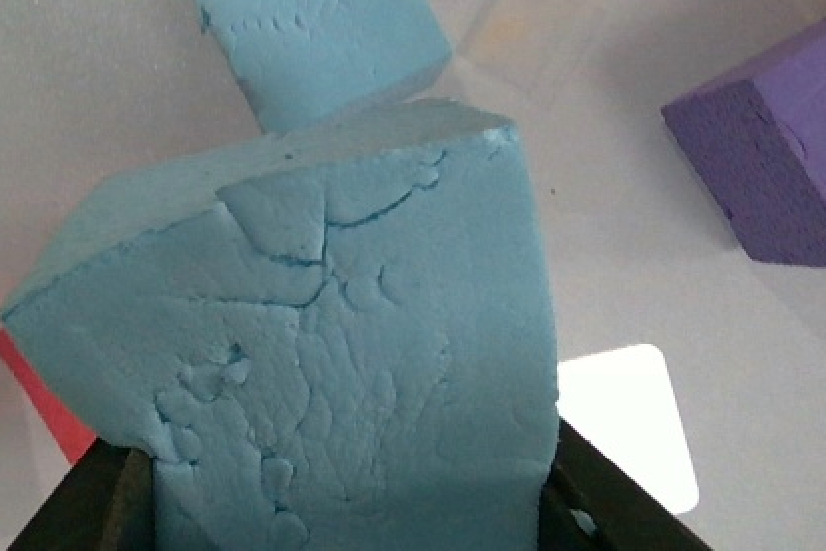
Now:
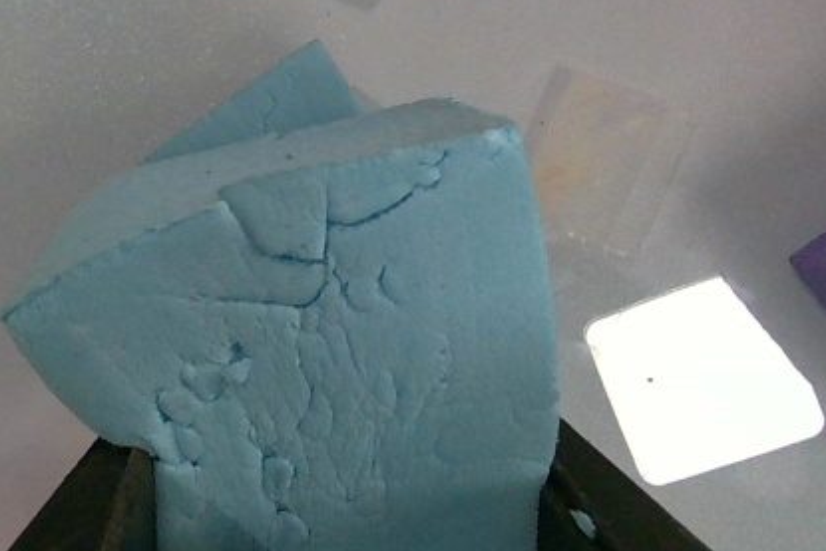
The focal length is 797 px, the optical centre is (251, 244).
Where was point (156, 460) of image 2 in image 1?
on the gripper
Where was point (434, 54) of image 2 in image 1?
out of view
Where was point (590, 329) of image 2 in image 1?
hidden
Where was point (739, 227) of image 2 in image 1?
[629, 89]
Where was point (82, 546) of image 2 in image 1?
on the gripper
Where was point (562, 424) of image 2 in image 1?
on the gripper
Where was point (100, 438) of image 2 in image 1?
on the gripper
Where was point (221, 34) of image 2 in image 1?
out of view
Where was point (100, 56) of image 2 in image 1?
out of view
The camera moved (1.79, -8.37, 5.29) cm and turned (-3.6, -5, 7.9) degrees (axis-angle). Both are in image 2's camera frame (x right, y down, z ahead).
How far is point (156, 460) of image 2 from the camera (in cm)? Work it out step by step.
In image 1: it moves with the camera, so can't triangulate
Depth ≈ 8.5 cm
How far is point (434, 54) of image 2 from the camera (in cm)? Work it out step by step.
In image 1: out of view, so can't triangulate
Depth ≈ 20.9 cm
